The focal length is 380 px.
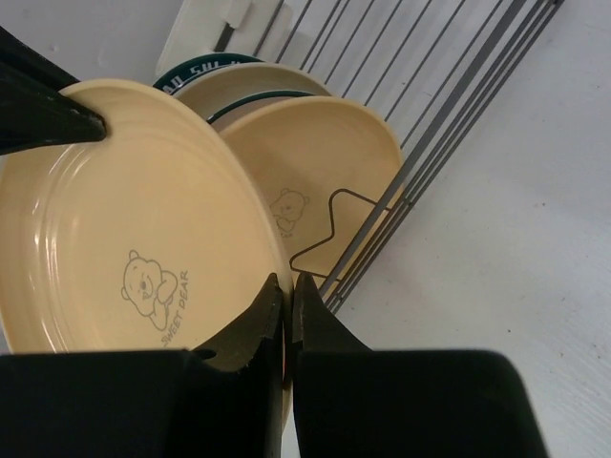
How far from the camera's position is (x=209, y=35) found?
358 millimetres

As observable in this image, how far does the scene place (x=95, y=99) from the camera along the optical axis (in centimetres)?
16.7

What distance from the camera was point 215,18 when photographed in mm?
351

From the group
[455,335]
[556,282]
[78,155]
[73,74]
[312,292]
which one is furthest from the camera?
[73,74]

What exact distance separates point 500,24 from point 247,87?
0.214 m

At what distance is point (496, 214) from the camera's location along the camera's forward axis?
29.6 centimetres

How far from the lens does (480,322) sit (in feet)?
0.959

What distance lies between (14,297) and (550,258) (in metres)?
0.346

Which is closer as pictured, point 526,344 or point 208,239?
point 208,239

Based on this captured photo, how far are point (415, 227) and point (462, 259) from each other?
0.161 ft

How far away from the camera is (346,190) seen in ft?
0.912

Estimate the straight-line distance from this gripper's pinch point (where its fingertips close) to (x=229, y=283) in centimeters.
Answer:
3.3

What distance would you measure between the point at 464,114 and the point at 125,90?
26.7cm

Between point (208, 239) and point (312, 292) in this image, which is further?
point (208, 239)

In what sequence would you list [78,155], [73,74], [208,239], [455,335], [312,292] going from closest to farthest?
[312,292], [208,239], [78,155], [455,335], [73,74]

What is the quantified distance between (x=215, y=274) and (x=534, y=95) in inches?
10.86

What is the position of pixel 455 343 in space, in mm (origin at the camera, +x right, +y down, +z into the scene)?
(119, 90, 302)

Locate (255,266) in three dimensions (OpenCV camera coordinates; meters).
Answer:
(-0.022, 0.015, 0.158)

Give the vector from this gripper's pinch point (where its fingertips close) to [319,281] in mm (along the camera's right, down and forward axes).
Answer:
(15, 24, 174)

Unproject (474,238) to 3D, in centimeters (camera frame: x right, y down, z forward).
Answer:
(13.6, 0.5, 30.5)

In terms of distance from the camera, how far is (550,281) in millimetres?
269

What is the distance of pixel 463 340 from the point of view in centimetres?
29.8

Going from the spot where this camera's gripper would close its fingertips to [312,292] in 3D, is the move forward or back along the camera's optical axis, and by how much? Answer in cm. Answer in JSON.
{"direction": "back", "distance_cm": 3.2}

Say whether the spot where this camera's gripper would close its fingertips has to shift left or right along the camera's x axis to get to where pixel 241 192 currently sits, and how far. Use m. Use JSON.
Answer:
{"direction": "left", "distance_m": 0.022}

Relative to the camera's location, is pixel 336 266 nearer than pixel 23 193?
No

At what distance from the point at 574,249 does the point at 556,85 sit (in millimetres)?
123

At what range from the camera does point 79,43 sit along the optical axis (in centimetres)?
56.3
